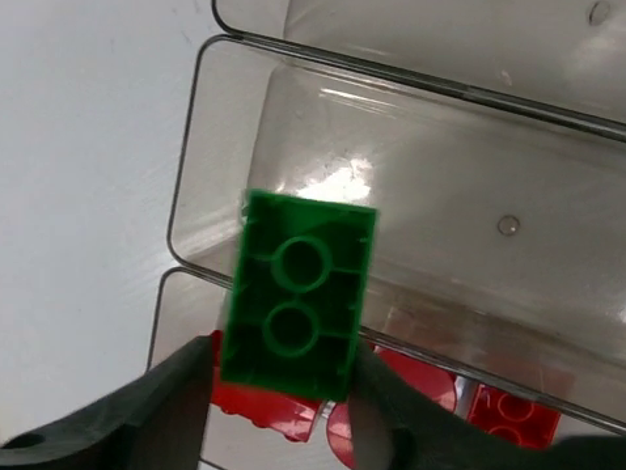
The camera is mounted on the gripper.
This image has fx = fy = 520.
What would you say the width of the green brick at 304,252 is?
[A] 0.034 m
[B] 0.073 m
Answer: A
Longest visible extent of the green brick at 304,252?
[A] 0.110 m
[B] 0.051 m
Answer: B
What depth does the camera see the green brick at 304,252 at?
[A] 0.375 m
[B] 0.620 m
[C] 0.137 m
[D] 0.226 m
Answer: C
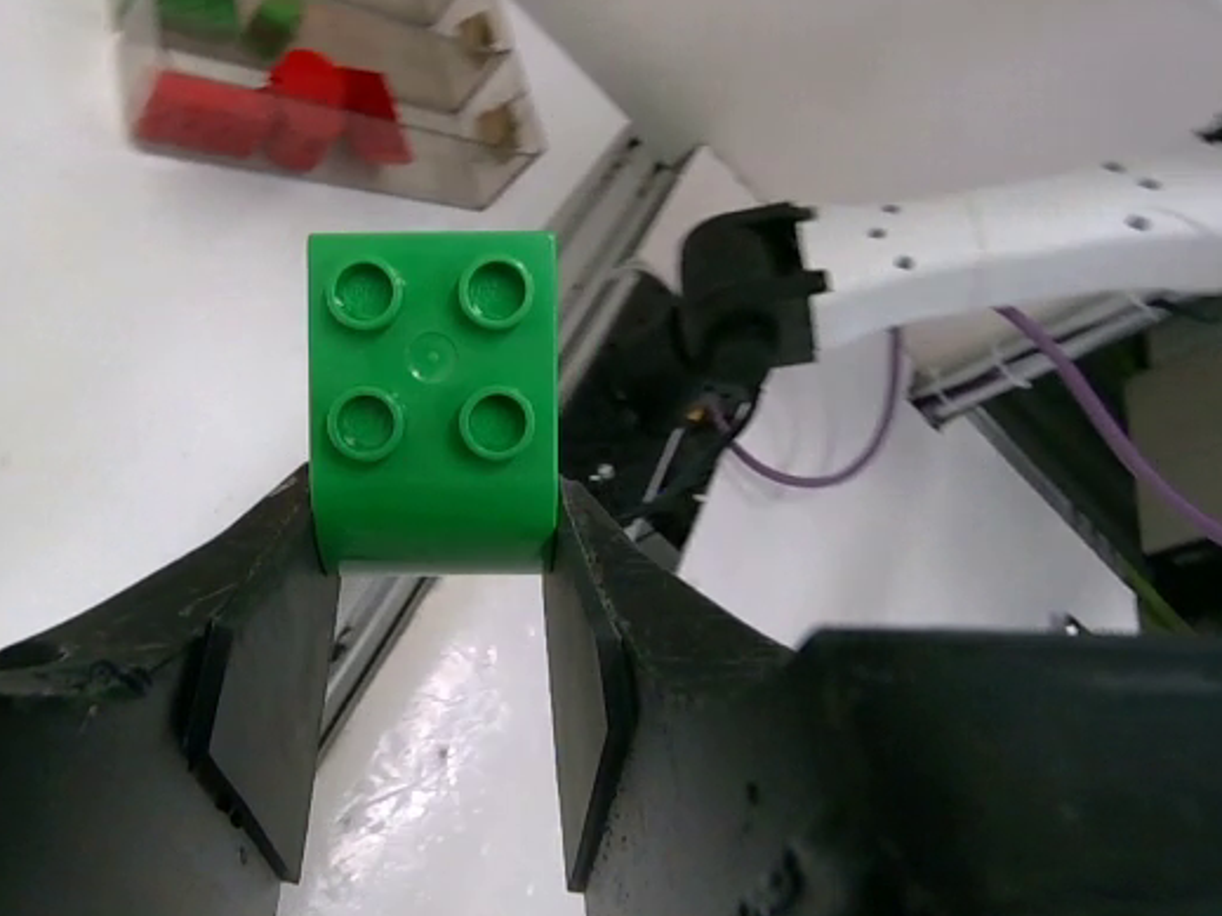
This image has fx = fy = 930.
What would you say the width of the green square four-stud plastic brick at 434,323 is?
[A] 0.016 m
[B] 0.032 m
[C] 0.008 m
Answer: B
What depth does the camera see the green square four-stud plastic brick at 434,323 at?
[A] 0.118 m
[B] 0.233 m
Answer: A
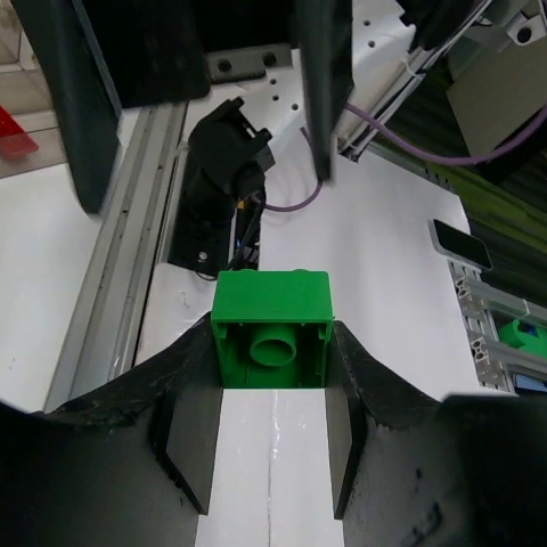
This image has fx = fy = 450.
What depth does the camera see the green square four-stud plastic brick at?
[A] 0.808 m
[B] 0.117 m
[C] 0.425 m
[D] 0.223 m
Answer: B
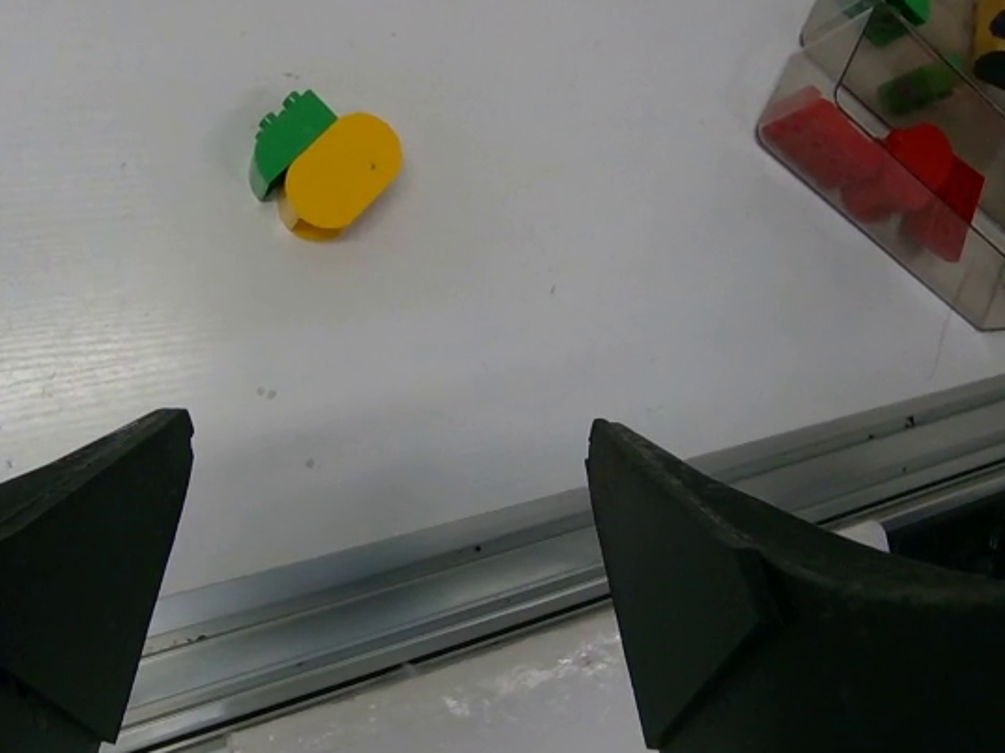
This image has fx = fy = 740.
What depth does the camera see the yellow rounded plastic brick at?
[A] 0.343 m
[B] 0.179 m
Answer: A
